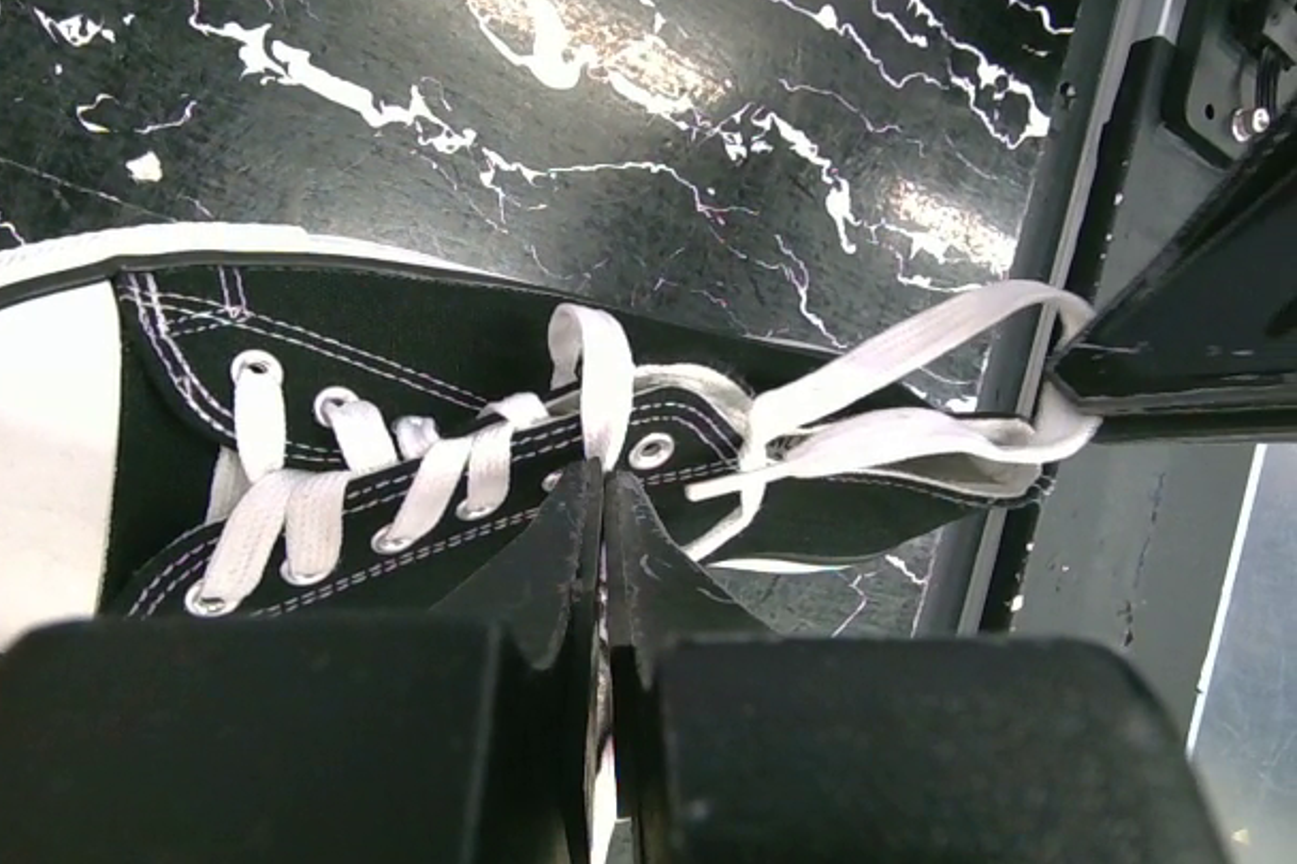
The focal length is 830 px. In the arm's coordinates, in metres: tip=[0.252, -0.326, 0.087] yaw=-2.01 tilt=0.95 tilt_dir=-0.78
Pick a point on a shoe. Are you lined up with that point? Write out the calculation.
Shoe: pixel (205, 421)
Spot straight below the gripper: (493, 455)
Offset right in the image ≈ -0.066 m
Offset up in the image ≈ 0.011 m
Image right, in the arm's axes = (cos(yaw), sin(yaw)) = (cos(-2.01), sin(-2.01)) = (-0.425, -0.905)
Image up, in the arm's axes = (-sin(yaw), cos(yaw)) = (0.905, -0.425)
Move = offset right * image right + offset up * image up = -0.066 * (-0.425, -0.905) + 0.011 * (0.905, -0.425) = (0.038, 0.055) m
Target = tip + move = (0.252, -0.326) + (0.038, 0.055) = (0.290, -0.271) m
Length of the move = sqrt(0.038^2 + 0.055^2) = 0.067 m
Lined up (within 0.02 m)? 0.067 >= 0.02, so no
